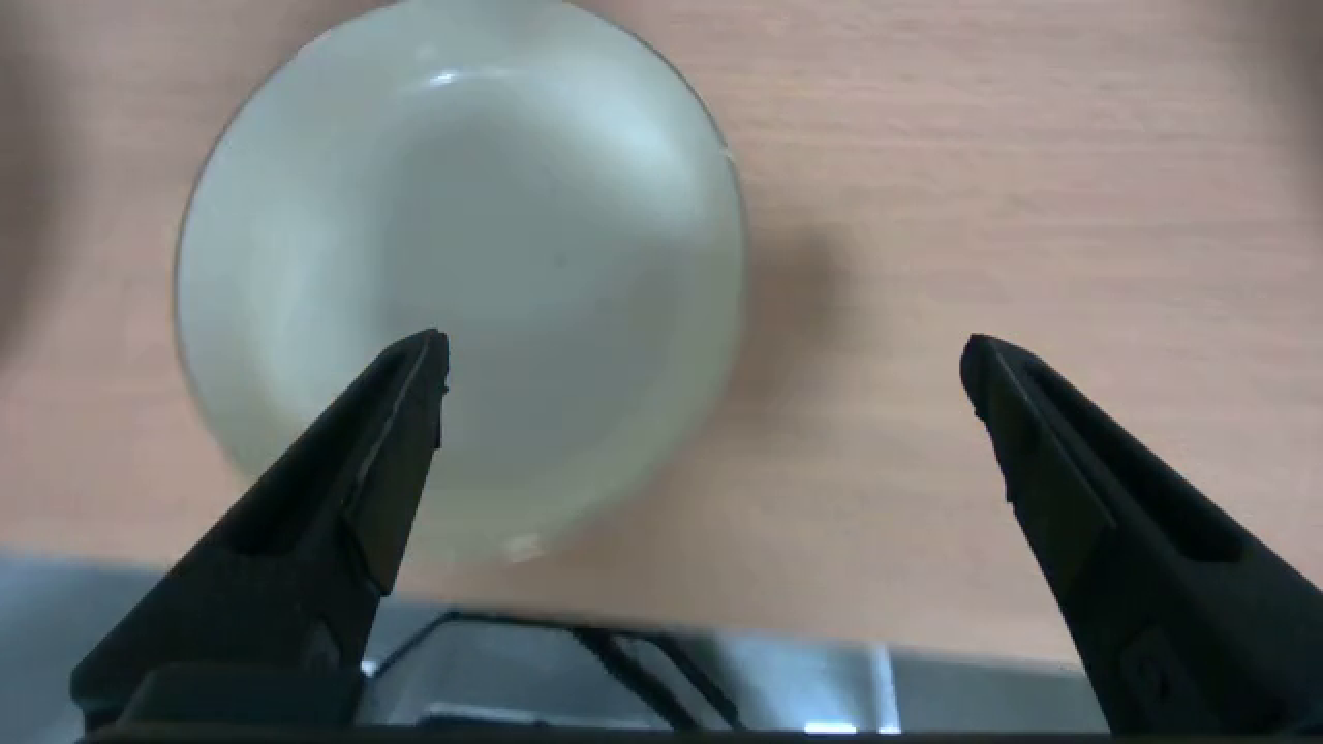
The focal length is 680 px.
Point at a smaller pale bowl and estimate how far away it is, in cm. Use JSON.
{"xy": [466, 269], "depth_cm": 20.1}
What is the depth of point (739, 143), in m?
0.196
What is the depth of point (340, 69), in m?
0.190
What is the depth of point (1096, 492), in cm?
8.5
